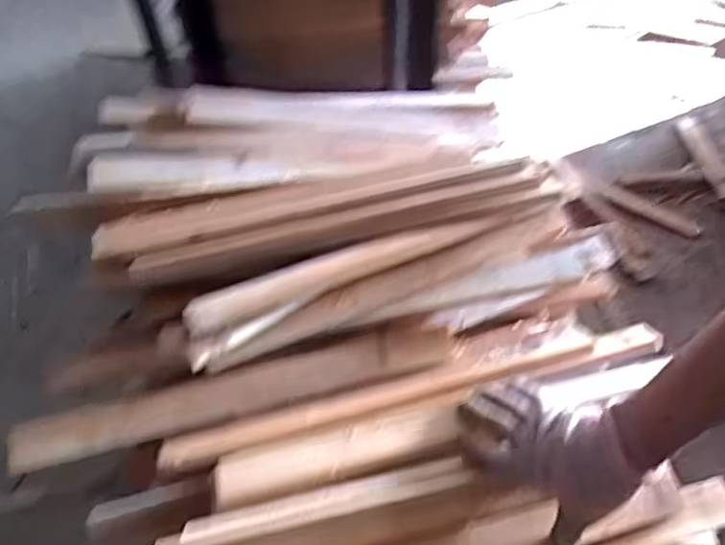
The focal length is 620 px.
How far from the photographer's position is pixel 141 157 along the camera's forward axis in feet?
2.60

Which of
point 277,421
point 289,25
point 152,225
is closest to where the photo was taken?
point 277,421

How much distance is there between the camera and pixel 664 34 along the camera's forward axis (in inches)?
99.99

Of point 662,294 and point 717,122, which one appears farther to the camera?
point 717,122

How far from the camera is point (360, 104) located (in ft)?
3.11

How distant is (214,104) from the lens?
2.720 ft

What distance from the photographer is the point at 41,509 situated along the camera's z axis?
1.29 metres

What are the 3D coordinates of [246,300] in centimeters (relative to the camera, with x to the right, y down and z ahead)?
(-12.3, 3.0, 66.0)

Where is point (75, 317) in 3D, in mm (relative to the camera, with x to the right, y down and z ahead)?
(-816, 127, 1765)

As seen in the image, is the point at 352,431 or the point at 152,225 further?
the point at 152,225

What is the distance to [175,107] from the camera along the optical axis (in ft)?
2.75

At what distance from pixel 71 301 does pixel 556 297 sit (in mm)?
1451

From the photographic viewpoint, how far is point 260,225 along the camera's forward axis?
2.395 ft

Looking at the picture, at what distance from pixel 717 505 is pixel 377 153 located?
59.6 cm

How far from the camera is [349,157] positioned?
34.10 inches

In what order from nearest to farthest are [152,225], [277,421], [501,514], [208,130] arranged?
[501,514] → [277,421] → [152,225] → [208,130]

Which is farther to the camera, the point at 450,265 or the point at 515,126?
the point at 515,126

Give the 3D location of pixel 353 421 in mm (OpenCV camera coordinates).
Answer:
(-10, 159, 664)

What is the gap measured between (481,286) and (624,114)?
5.909ft

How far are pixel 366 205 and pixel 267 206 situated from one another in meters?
0.12

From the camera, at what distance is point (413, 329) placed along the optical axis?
2.375 feet

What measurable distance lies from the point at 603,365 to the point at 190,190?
54.4 centimetres

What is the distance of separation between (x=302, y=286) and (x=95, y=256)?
0.855ft
